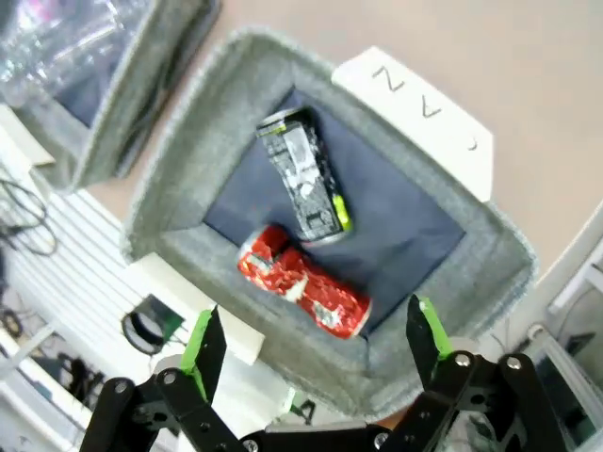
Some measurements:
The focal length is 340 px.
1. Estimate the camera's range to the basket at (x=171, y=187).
Maybe 29.7 cm.
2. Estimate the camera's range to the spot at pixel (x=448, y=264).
Maybe 31.4 cm.
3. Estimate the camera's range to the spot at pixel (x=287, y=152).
Maybe 27.1 cm.
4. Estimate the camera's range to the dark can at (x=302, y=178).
Maybe 27.7 cm.
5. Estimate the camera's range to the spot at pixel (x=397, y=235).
Maybe 31.9 cm.
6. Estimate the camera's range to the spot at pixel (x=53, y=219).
Maybe 54.8 cm.
